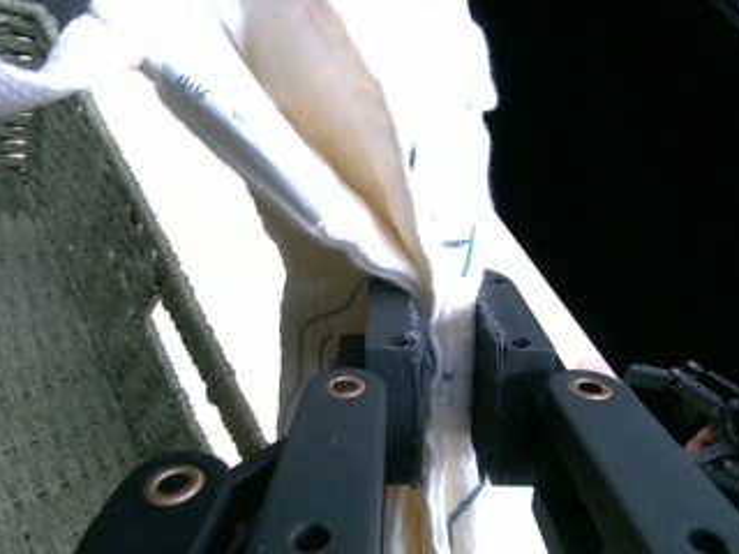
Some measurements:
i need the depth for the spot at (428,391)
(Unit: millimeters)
90 mm.
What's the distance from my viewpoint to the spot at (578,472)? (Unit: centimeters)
6 cm.
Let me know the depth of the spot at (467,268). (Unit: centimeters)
9 cm.
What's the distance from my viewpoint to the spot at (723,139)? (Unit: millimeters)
1009 mm.
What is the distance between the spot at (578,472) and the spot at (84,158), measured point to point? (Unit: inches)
10 in.
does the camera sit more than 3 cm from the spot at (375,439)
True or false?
True.
